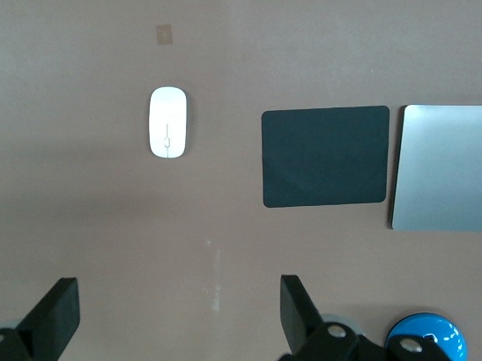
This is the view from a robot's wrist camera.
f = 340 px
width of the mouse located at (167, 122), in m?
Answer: 0.060
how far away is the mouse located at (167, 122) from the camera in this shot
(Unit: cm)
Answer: 54.0
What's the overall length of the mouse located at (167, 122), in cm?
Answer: 11.4
